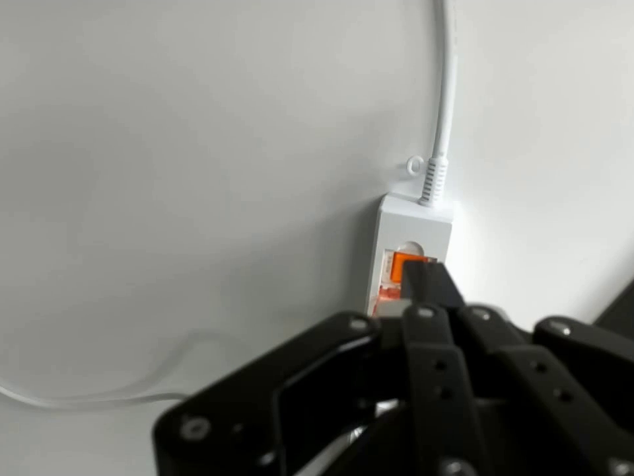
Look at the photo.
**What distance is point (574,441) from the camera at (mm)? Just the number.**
73

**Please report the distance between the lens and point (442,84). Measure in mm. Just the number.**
301

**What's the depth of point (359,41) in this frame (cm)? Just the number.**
30.9

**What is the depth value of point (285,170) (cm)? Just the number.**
35.4

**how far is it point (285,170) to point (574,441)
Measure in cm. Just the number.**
29.9

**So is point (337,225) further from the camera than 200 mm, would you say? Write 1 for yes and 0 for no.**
1

